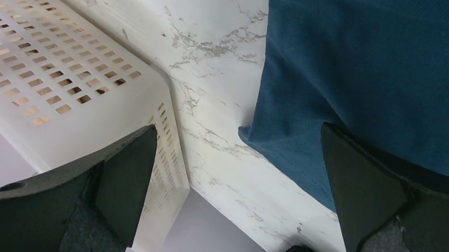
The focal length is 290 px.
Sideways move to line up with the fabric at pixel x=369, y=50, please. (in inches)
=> 1.9 inches right to line up with the fabric at pixel x=369, y=50.
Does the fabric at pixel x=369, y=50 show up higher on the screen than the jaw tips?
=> Yes.
